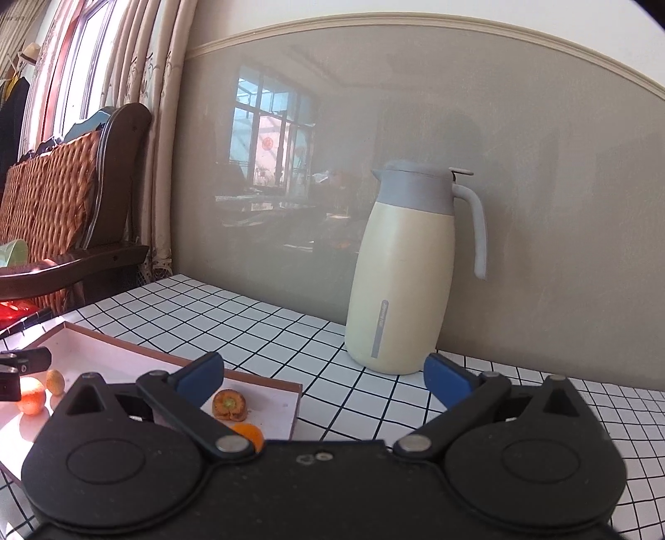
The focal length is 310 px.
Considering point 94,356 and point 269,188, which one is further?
point 269,188

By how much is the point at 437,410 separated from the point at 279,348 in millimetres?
230

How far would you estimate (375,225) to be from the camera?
374mm

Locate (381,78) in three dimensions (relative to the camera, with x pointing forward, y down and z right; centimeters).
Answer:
(43.1, -33.8, 9.3)

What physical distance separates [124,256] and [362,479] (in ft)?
2.26

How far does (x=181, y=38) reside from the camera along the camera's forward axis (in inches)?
19.89

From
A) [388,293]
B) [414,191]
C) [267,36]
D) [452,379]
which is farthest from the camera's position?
[267,36]

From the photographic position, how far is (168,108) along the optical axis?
0.56 m

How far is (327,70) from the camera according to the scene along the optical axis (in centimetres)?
46.1

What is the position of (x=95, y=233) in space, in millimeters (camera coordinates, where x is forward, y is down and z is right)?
(531, -106, -495)

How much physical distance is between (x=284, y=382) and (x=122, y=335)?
282 millimetres

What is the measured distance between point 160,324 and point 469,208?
1.668ft

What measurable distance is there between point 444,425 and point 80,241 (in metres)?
0.75

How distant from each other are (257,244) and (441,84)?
0.45 m

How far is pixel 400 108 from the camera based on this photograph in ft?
1.42

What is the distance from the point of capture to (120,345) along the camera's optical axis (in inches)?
11.73

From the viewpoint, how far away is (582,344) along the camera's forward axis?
38.7 centimetres

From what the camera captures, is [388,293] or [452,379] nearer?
[452,379]

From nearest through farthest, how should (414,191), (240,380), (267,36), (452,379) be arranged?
1. (452,379)
2. (240,380)
3. (414,191)
4. (267,36)

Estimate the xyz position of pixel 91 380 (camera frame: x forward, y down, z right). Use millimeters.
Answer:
(71, 30, -71)

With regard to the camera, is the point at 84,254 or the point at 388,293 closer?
the point at 388,293

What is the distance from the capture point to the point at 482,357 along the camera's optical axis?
0.47 metres

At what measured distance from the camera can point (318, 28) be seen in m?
0.44
